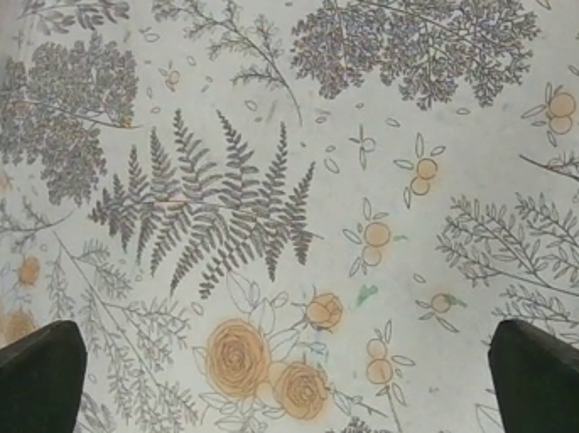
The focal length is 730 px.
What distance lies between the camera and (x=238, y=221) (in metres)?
0.374

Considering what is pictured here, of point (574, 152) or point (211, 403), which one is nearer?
point (574, 152)

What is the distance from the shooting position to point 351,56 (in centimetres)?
34.7

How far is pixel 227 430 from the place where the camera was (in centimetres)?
36.5

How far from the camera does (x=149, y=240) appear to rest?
1.340 feet

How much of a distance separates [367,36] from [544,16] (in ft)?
0.266

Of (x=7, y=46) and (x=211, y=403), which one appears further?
(x=7, y=46)

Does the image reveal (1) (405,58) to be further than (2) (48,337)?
Yes

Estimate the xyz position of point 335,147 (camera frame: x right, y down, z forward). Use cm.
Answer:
(2.1, -3.2, 34.7)

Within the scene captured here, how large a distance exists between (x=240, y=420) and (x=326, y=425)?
0.050 metres

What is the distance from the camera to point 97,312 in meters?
0.426

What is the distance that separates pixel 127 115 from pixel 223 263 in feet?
0.377

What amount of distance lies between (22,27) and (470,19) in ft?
1.033

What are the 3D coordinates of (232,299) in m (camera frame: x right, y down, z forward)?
(-0.029, 0.042, 0.372)

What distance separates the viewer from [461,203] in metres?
0.309

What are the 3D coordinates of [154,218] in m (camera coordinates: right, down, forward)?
(-0.075, 0.001, 0.408)

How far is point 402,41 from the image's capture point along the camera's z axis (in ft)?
1.091

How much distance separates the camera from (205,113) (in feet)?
1.294

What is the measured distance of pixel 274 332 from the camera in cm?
35.5

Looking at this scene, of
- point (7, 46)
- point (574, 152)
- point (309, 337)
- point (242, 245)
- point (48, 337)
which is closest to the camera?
point (48, 337)

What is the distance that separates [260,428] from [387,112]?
0.163m

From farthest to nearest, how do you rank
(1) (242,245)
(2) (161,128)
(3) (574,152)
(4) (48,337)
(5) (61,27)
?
1. (5) (61,27)
2. (2) (161,128)
3. (1) (242,245)
4. (3) (574,152)
5. (4) (48,337)

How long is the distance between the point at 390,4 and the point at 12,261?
29.3 cm
